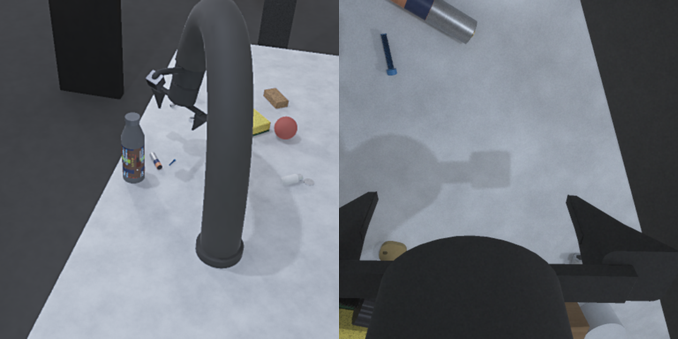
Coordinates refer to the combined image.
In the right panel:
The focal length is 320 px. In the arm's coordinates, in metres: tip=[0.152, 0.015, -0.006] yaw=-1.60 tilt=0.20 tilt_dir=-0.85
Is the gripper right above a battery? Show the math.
Battery: at (442, 17)
Spot straight below the gripper: (458, 141)
Error right in the picture ≈ -0.009 m
Error up in the picture ≈ 0.081 m
Picture right, in the arm's axes = (cos(yaw), sin(yaw)) = (cos(-1.60), sin(-1.60)) = (-0.029, -1.000)
Picture up, in the arm's axes = (-sin(yaw), cos(yaw)) = (1.000, -0.029)
Move = error right × picture right + error up × picture up = -0.009 × (-0.029, -1.000) + 0.081 × (1.000, -0.029) = (0.081, 0.007) m
New position = tip + move = (0.152, 0.015) + (0.081, 0.007) = (0.233, 0.022) m
Length of the move = √(0.081² + 0.007²) = 0.081 m
Lined up (within 0.02 m)? 0.081 ≥ 0.02, so no
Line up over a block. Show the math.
Block: at (577, 320)
Spot straight below the gripper: (458, 141)
Error right in the picture ≈ 0.112 m
Error up in the picture ≈ -0.185 m
Picture right, in the arm's axes = (cos(yaw), sin(yaw)) = (cos(-1.60), sin(-1.60)) = (-0.029, -1.000)
Picture up, in the arm's axes = (-sin(yaw), cos(yaw)) = (1.000, -0.029)
Move = error right × picture right + error up × picture up = 0.112 × (-0.029, -1.000) + (-0.185) × (1.000, -0.029) = (-0.188, -0.107) m
New position = tip + move = (0.152, 0.015) + (-0.188, -0.107) = (-0.036, -0.092) m
Length of the move = √((-0.188)² + (-0.107)²) = 0.216 m
Lined up before the move (within 0.02 m)? 0.216 ≥ 0.02, so no
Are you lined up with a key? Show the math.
Key: at (391, 250)
Spot straight below the gripper: (458, 141)
Error right in the picture ≈ -0.056 m
Error up in the picture ≈ -0.093 m
Picture right, in the arm's axes = (cos(yaw), sin(yaw)) = (cos(-1.60), sin(-1.60)) = (-0.029, -1.000)
Picture up, in the arm's axes = (-sin(yaw), cos(yaw)) = (1.000, -0.029)
Move = error right × picture right + error up × picture up = -0.056 × (-0.029, -1.000) + (-0.093) × (1.000, -0.029) = (-0.091, 0.059) m
New position = tip + move = (0.152, 0.015) + (-0.091, 0.059) = (0.061, 0.074) m
Length of the move = √((-0.091)² + 0.059²) = 0.108 m
Lined up (within 0.02 m)? 0.108 ≥ 0.02, so no
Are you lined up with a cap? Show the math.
Cap: at (602, 322)
Spot straight below the gripper: (458, 141)
Error right in the picture ≈ 0.139 m
Error up in the picture ≈ -0.189 m
Picture right, in the arm's axes = (cos(yaw), sin(yaw)) = (cos(-1.60), sin(-1.60)) = (-0.029, -1.000)
Picture up, in the arm's axes = (-sin(yaw), cos(yaw)) = (1.000, -0.029)
Move = error right × picture right + error up × picture up = 0.139 × (-0.029, -1.000) + (-0.189) × (1.000, -0.029) = (-0.193, -0.134) m
New position = tip + move = (0.152, 0.015) + (-0.193, -0.134) = (-0.041, -0.119) m
Length of the move = √((-0.193)² + (-0.134)²) = 0.235 m
Lined up (within 0.02 m)? 0.235 ≥ 0.02, so no
